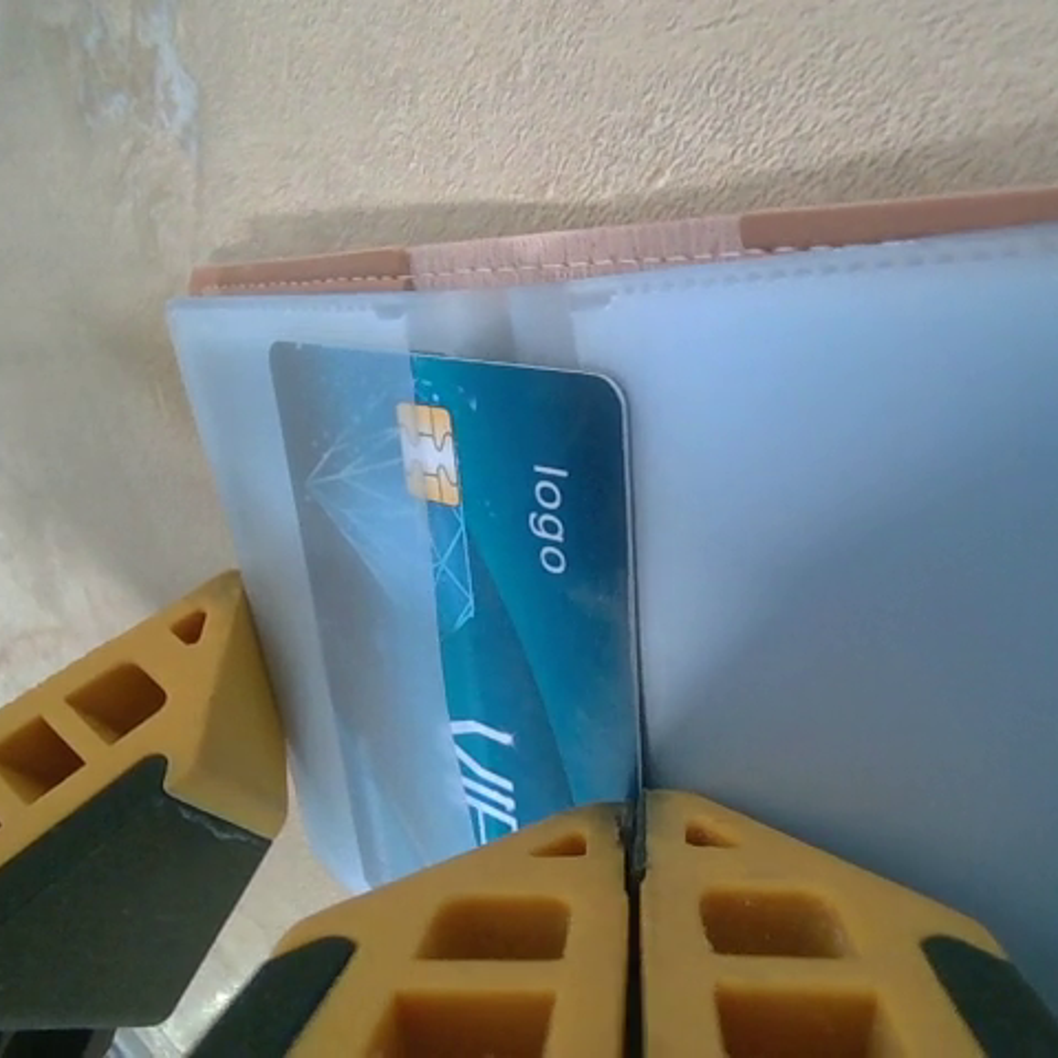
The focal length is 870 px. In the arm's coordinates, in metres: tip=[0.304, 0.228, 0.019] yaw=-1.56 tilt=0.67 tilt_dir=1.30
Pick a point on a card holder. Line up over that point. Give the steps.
Card holder: pixel (944, 472)
Spot straight below the gripper: (678, 806)
Error right in the picture ≈ 0.026 m
Error up in the picture ≈ 0.043 m
Picture right, in the arm's axes = (cos(yaw), sin(yaw)) = (cos(-1.56), sin(-1.56)) = (0.011, -1.000)
Picture up, in the arm's axes = (-sin(yaw), cos(yaw)) = (1.000, 0.011)
Move = error right × picture right + error up × picture up = 0.026 × (0.011, -1.000) + 0.043 × (1.000, 0.011) = (0.043, -0.026) m
New position = tip + move = (0.304, 0.228) + (0.043, -0.026) = (0.347, 0.202) m
Distance to move = √(0.043² + (-0.026)²) = 0.050 m
Lined up before moving (within 0.02 m)? 0.050 ≥ 0.02, so no
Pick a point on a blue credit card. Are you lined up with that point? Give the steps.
Blue credit card: pixel (459, 486)
Spot straight below the gripper: (678, 806)
Error right in the picture ≈ -0.027 m
Error up in the picture ≈ 0.035 m
Picture right, in the arm's axes = (cos(yaw), sin(yaw)) = (cos(-1.56), sin(-1.56)) = (0.011, -1.000)
Picture up, in the arm's axes = (-sin(yaw), cos(yaw)) = (1.000, 0.011)
Move = error right × picture right + error up × picture up = -0.027 × (0.011, -1.000) + 0.035 × (1.000, 0.011) = (0.035, 0.027) m
New position = tip + move = (0.304, 0.228) + (0.035, 0.027) = (0.339, 0.255) m
Distance to move = √(0.035² + 0.027²) = 0.044 m
Lined up (within 0.02 m)? 0.044 ≥ 0.02, so no
